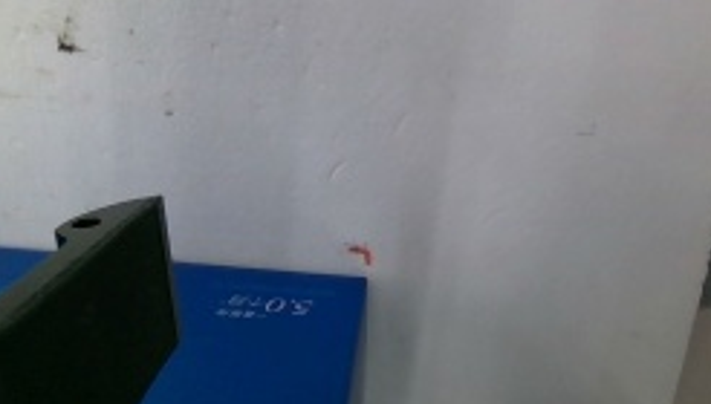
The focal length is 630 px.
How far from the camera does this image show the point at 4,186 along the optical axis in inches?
10.38

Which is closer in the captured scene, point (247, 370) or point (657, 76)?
point (247, 370)

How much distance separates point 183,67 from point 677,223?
20.2cm

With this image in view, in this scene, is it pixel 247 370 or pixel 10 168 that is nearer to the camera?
pixel 247 370

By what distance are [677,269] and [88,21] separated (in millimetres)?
248

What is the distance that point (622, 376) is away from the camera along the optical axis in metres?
0.269

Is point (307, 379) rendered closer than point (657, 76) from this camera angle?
Yes

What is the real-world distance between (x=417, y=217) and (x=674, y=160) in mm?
103

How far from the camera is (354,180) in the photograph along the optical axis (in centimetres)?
24.9

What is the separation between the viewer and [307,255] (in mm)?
263

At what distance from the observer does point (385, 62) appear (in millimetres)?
232

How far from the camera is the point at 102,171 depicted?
0.845 feet

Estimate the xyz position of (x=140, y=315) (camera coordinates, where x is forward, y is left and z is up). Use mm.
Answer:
(91, 30, -16)

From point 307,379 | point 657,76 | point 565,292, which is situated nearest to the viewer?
point 307,379

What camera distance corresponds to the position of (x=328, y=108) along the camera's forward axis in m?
0.240

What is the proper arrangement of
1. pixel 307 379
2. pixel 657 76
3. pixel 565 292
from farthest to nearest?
pixel 565 292
pixel 657 76
pixel 307 379

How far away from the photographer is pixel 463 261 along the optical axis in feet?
0.842

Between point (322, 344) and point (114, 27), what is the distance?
0.450ft

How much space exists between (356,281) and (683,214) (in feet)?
0.442

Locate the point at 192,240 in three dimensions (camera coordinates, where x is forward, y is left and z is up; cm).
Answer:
(26.5, 6.6, -1.6)

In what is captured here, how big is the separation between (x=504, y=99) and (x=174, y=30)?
123mm

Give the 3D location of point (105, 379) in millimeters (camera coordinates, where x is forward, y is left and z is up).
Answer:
(81, 31, -22)

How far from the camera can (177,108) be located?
0.246 m
